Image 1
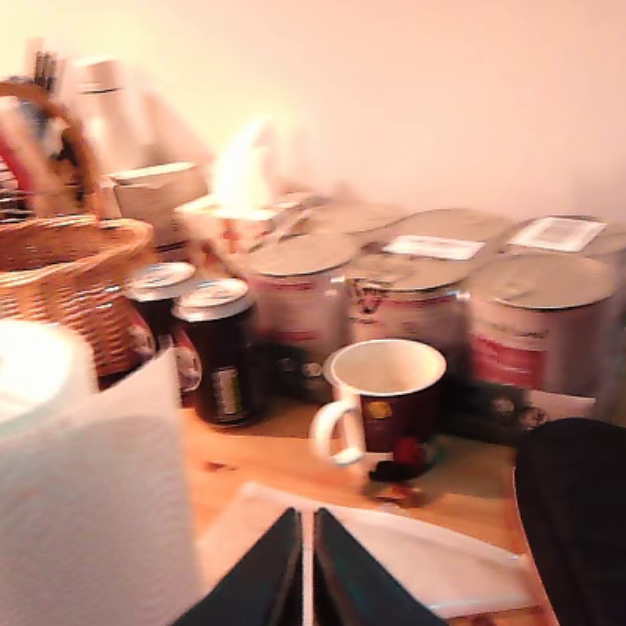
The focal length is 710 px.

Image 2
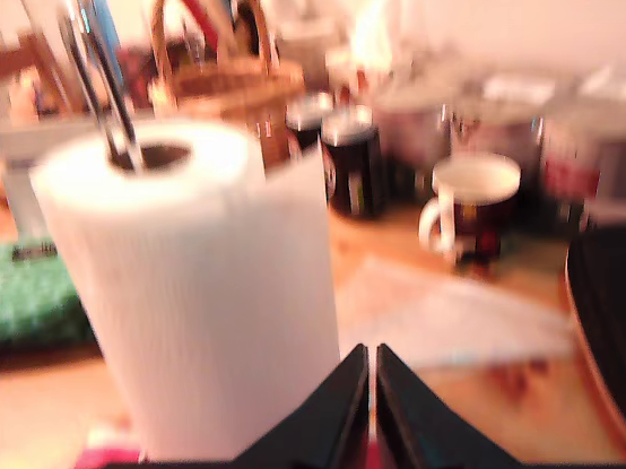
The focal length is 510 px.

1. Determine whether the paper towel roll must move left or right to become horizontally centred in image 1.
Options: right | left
right
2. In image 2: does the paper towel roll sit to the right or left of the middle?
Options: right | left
left
